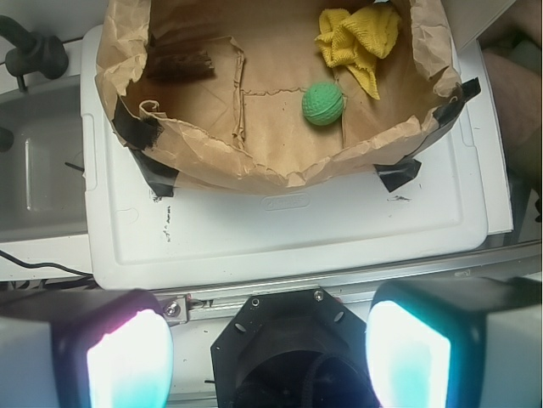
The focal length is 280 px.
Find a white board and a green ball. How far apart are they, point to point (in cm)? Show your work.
White board: at (298, 230), depth ≈ 28.4 cm
Green ball: at (324, 103), depth ≈ 25.4 cm
Offset across the image ≈ 12.0 cm
Depth offset = 28.4 - 25.4 = 3.0 cm
Straight-line distance = sqrt(offset across the image^2 + depth offset^2) = sqrt(12.0^2 + 3.0^2) = 12.4 cm
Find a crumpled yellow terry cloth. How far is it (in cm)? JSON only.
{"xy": [361, 37], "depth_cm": 25.1}
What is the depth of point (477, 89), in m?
0.15
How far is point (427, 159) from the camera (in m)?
0.28
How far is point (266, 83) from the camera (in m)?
0.29
